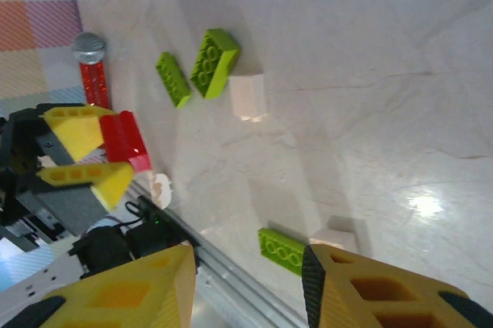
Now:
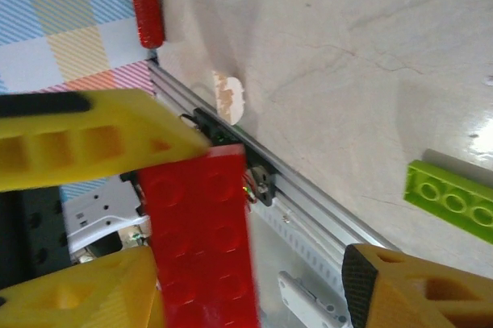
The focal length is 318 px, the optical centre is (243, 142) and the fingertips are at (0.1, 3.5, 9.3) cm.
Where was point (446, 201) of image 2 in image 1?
[279, 252]
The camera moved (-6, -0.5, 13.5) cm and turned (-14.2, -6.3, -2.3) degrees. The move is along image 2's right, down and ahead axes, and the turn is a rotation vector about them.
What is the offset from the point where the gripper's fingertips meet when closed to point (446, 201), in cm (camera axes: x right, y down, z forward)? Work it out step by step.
In image 1: (279, 252)
Lens distortion: small
With the camera's turn undone = (279, 252) rotated by (14.2, 6.3, 2.3) degrees = (310, 172)
Parallax in x = 310 - 446 = -136 px
Pixels from centre = 310 - 243 = 67 px
Depth = (focal length * move right - pixels from centre * move ahead) / parallax = (318 * (-6) - 67 * 13.5) / (-136) = (-1908 - 904.5) / (-136) = -2812.5 / (-136) = 20.7 cm
Right of the camera = (x - centre x) * depth / focal length = (446 - 243) * 20.7 / 318 = 13.2 cm
Down from the camera = (y - centre y) * depth / focal length = (201 - 142) * 20.7 / 318 = 3.8 cm
Offset = (right, down, depth) - fingertips = (13.2, 3.8, 20.7) - (0.1, 3.5, 9.3) = (13.1, 0.3, 11.4) cm
If I closed now, would that point be between the fingertips? no
